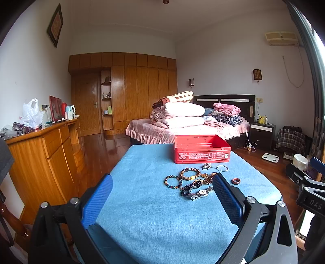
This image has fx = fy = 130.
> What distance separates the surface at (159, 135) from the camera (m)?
1.51 m
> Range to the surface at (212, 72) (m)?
2.85 m
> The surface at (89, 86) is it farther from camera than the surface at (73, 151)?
yep
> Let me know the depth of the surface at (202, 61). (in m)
3.04 m
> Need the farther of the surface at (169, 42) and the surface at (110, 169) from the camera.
the surface at (169, 42)
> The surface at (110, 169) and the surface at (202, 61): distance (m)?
3.58 m
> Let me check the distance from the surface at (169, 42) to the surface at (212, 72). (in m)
2.24 m
